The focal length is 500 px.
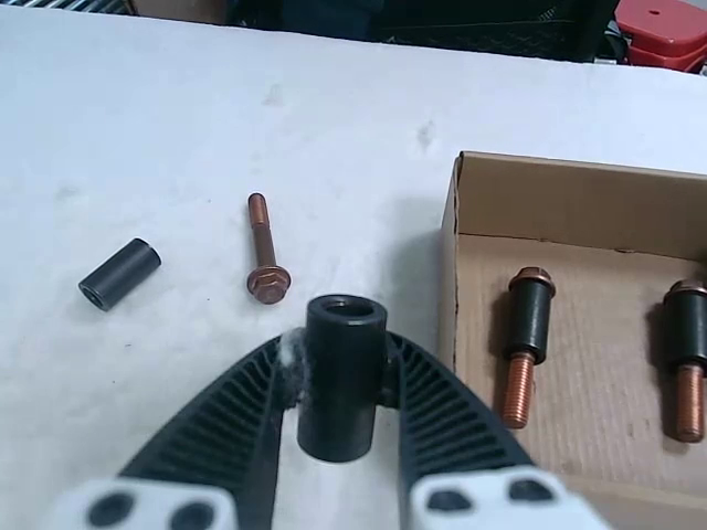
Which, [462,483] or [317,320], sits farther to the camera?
[317,320]

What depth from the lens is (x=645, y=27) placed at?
998 mm

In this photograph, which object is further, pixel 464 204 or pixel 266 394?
pixel 464 204

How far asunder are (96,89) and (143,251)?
203 mm

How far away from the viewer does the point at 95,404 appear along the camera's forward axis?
0.21 m

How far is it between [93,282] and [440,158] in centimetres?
21.5

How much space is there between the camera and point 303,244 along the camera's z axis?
0.27 metres

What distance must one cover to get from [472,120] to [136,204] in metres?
0.23

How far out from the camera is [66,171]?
0.31 m

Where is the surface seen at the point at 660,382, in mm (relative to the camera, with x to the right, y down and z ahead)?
(126, 49, 212)

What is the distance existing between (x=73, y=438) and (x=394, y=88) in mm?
312

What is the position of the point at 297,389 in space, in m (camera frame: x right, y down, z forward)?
(-0.016, 0.030, 0.121)

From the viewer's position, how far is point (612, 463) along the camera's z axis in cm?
19.1

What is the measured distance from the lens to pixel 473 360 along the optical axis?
0.22 meters

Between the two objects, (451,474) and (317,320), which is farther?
(317,320)

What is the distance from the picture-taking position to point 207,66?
403mm

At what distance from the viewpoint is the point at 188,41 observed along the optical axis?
0.43 meters
